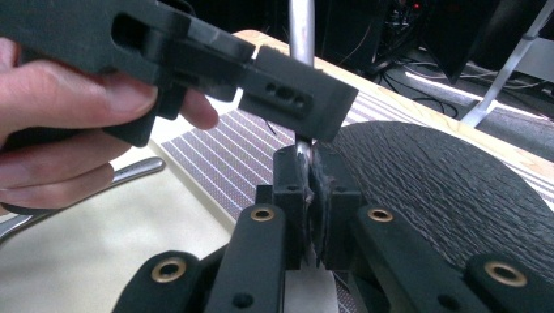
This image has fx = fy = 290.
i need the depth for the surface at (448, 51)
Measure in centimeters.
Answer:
150.1
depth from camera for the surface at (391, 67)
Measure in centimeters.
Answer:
177.2
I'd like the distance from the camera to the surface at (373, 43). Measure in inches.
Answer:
56.8
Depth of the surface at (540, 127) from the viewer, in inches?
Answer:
54.8
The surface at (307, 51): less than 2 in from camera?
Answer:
No.
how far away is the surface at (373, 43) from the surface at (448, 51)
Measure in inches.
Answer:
16.9
